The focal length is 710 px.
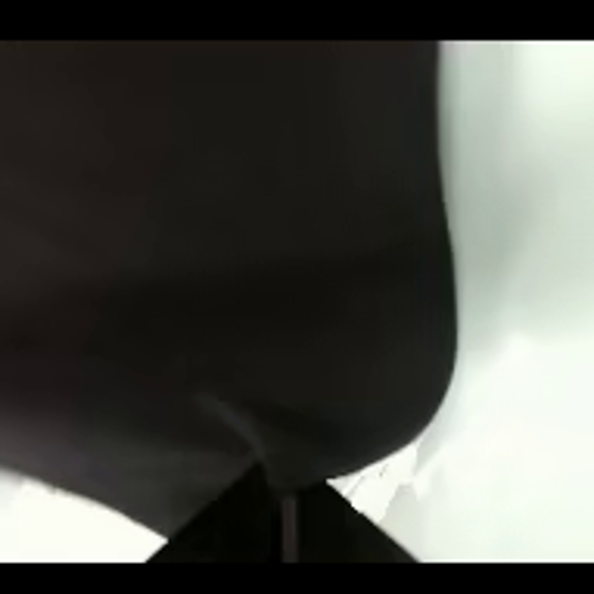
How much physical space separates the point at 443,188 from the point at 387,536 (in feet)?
0.254

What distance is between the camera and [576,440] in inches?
6.87

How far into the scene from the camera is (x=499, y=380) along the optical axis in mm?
178

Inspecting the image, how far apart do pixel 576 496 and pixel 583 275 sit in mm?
59

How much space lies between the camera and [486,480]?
0.192 m

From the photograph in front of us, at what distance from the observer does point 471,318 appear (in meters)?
0.175

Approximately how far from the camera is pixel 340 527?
0.144m

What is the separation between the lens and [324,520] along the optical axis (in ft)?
0.481

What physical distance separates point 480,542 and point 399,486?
0.027 metres

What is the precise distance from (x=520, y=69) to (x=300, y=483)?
4.06 inches

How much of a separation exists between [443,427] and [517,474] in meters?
0.022

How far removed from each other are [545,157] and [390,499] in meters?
0.111

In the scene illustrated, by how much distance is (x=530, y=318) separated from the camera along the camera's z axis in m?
0.168

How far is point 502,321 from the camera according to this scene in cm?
17.1

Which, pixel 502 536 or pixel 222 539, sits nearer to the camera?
pixel 222 539

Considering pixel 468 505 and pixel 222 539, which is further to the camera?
pixel 468 505

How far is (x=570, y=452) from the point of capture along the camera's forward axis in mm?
177

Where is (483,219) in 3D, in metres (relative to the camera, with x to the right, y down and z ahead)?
(0.042, -0.017, 0.164)

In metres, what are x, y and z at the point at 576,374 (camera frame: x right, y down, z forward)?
(0.065, 0.018, 0.167)

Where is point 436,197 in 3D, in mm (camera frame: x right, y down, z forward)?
(32, -22, 164)
